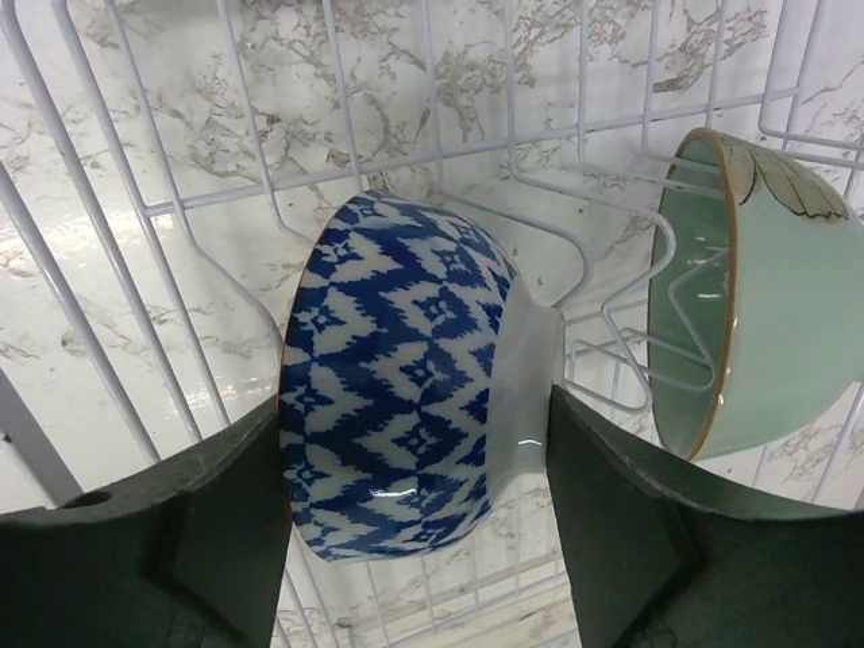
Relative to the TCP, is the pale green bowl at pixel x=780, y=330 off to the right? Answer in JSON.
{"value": true}
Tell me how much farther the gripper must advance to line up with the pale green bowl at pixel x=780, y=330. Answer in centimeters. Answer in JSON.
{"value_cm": 1.2}
